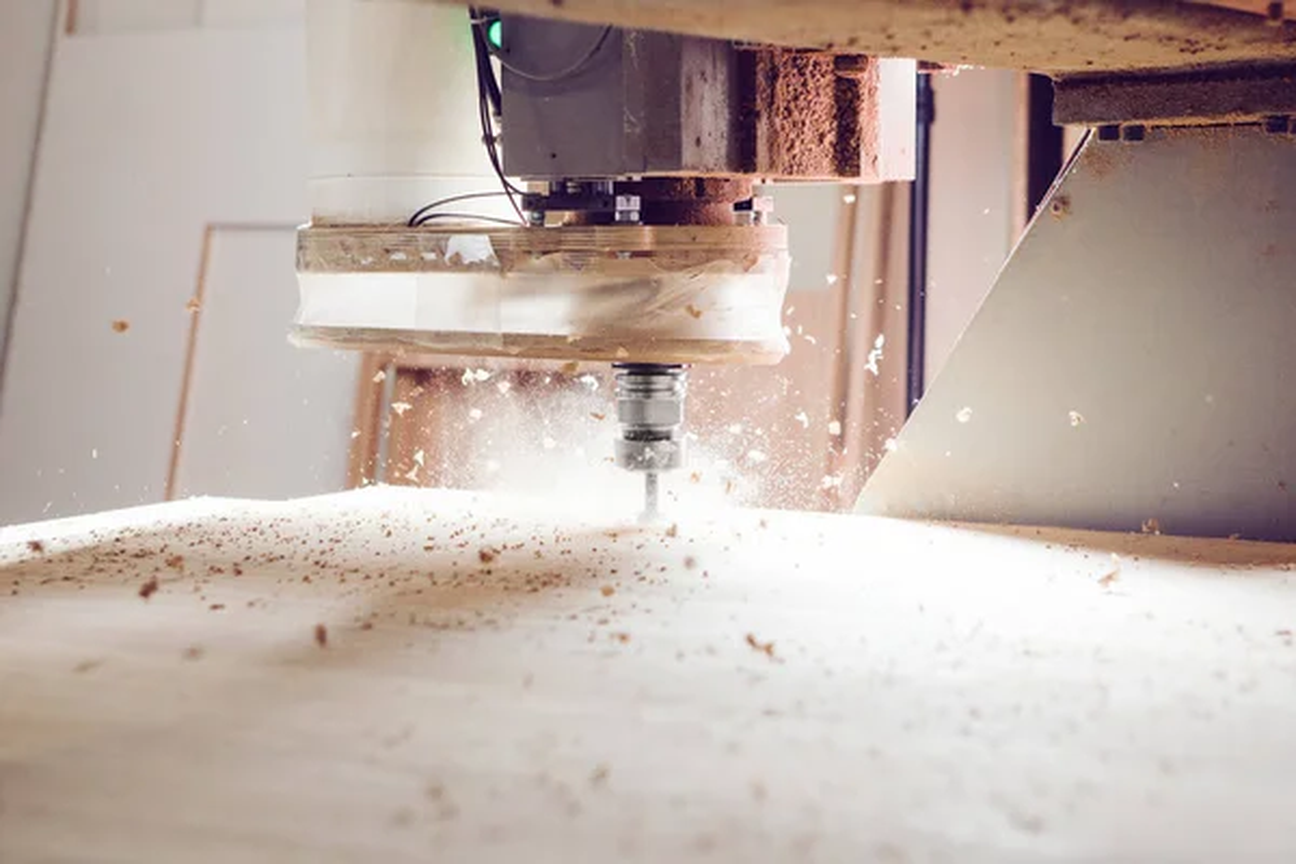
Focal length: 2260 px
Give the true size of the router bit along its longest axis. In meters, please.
0.11 m
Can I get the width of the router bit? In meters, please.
0.05 m
